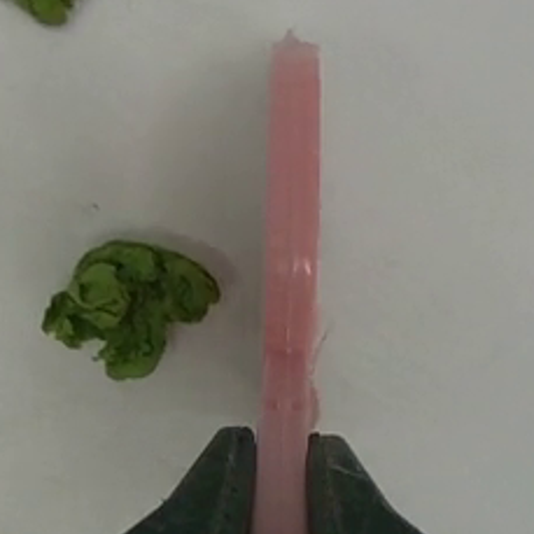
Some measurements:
Trimming one side off the image so that the green wad at pixel [129, 292] stays in, which side goes, the right or left? -> Right.
Is the right half of the image free of the green wad at pixel [129, 292]? -> Yes.
